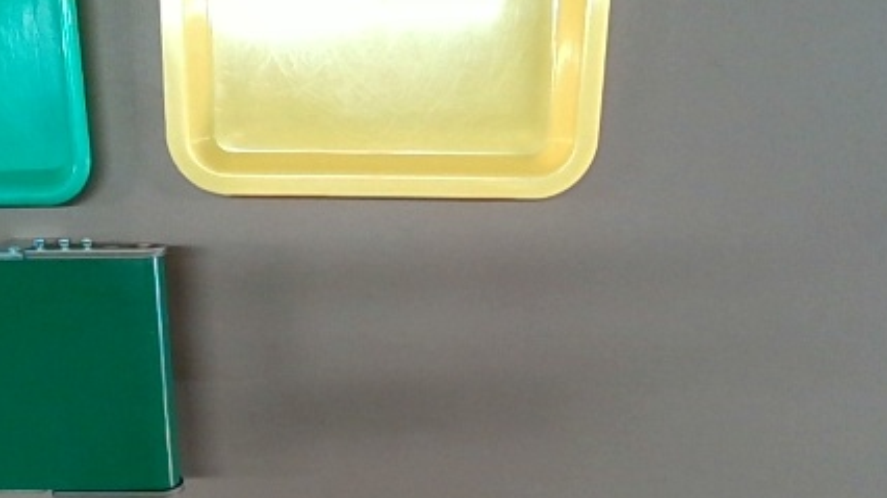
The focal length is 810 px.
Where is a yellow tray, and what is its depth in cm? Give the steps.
Location: (390, 7)
Edge pixels: (163, 15), (606, 15)
Size in pixels = 606 - 163 = 443 px
Actual size ≈ 26.3 cm
Depth = focal length · actual size / size in pixels = 810 · 26.3 / 443 = 48.1 cm
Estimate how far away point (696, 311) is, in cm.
54.4
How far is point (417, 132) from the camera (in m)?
0.517
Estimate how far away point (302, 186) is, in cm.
50.5
